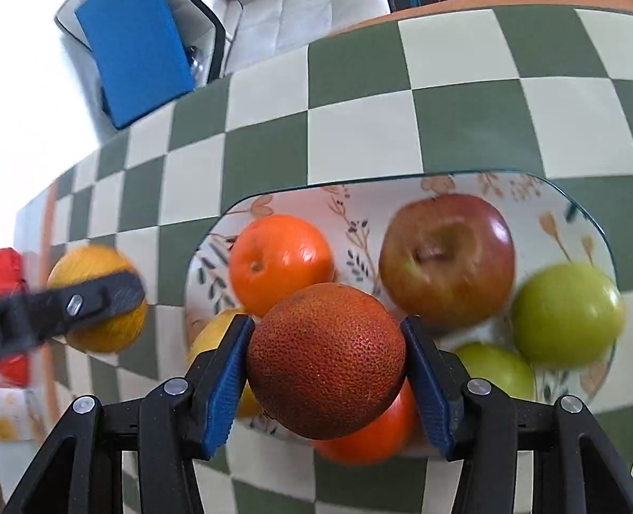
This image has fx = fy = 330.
far object point (64, 359) vs point (257, 468)	Point (64, 359)
point (387, 326) distance from viewpoint	9.6 cm
point (337, 418) depth value	8.6 cm
point (184, 54) depth value	65.8 cm
closer one (point (317, 98), point (358, 304))	Point (358, 304)
